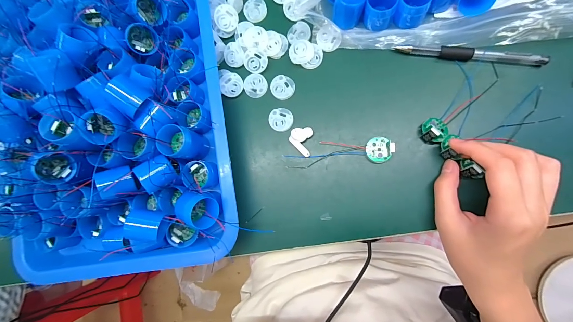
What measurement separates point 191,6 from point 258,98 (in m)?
0.126

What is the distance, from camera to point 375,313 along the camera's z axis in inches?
13.81

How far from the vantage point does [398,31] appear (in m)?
0.268

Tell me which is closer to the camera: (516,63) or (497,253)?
(497,253)

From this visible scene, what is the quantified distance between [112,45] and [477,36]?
35.8 centimetres

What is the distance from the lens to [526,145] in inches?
9.41

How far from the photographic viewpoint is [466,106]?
251mm

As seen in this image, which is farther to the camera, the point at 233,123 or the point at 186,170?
the point at 233,123

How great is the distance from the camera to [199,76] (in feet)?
0.961

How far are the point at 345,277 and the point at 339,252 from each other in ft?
0.138

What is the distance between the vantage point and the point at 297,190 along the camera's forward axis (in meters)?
0.268

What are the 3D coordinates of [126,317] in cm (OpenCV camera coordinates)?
(-55.3, 54.2, 89.0)

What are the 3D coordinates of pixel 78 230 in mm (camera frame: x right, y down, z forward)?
(-222, 75, 275)

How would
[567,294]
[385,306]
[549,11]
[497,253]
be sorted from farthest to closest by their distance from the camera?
[567,294]
[385,306]
[549,11]
[497,253]

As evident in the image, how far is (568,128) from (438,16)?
0.518 feet

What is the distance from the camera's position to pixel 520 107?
0.243 meters

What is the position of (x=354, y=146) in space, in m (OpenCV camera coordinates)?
(0.069, -0.015, 0.265)

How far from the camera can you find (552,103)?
237mm

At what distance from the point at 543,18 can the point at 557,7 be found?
0.040 ft

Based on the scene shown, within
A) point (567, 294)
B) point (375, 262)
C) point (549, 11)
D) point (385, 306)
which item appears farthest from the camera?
point (567, 294)

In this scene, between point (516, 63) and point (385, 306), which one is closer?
point (516, 63)

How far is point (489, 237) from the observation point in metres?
0.197

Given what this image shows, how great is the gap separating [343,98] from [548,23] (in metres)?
0.188
